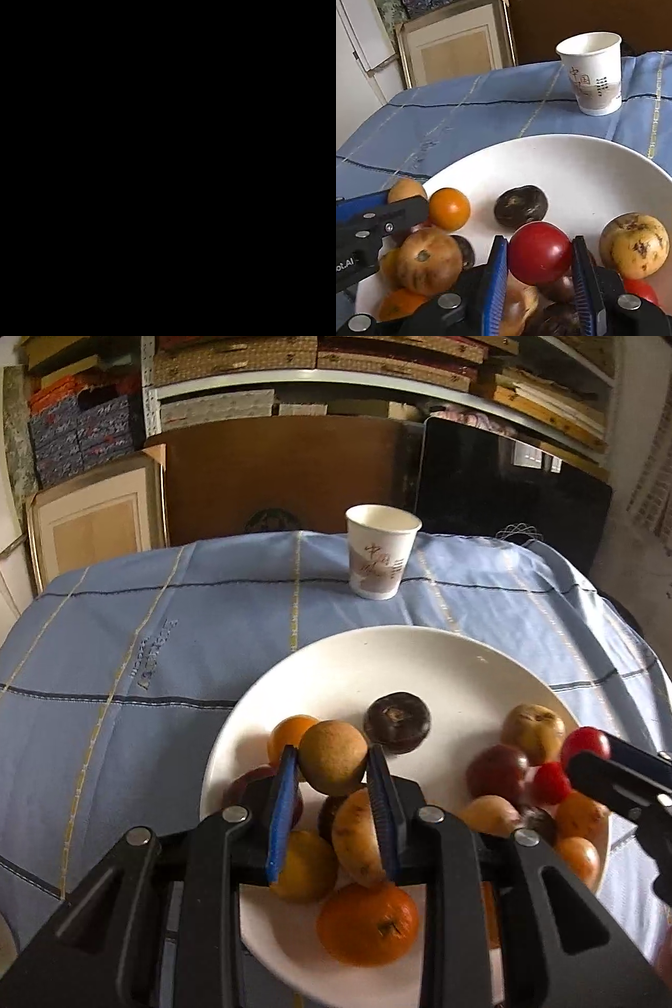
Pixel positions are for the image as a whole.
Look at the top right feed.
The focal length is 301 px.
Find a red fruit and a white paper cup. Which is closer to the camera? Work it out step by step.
Red fruit: at (540, 251), depth ≈ 11.5 cm
White paper cup: at (592, 72), depth ≈ 30.3 cm
Depths: 11.5 < 30.3
Answer: red fruit
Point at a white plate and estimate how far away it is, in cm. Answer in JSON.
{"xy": [586, 159], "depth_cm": 25.5}
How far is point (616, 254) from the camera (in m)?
0.164
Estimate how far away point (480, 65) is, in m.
1.236
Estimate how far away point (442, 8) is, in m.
1.214
